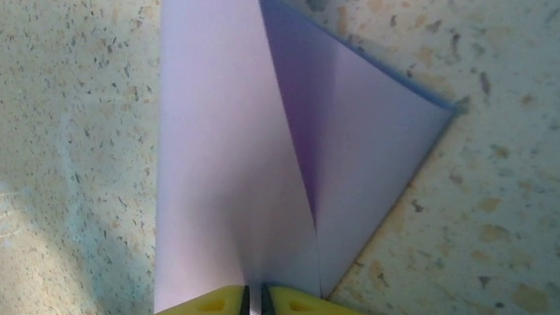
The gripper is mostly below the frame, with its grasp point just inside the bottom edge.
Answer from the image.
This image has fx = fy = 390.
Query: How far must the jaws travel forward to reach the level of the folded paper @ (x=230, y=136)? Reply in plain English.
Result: The axial distance from the jaws to the folded paper @ (x=230, y=136) is 1.3 cm.
